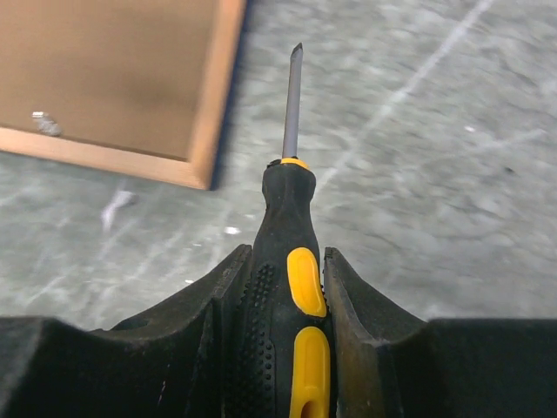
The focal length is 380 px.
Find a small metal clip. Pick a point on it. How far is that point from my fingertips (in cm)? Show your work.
Where the fingertips would meet: at (288, 254), depth ≈ 14.9 cm
Small metal clip: at (48, 126), depth ≈ 25.5 cm
Forward = object depth − fingertip depth = 25.5 − 14.9 = 10.6 cm
Right of the fingertips ≈ -16.8 cm
Down from the fingertips ≈ -7.4 cm
Distance = √(forward² + right² + down²) = √(10.6² + (-16.8)² + (-7.4)²) = 21.2 cm
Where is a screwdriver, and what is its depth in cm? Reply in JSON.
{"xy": [278, 382], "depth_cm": 9.1}
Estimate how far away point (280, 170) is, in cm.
13.7
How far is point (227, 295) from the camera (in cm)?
10.2
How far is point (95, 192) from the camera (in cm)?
26.3
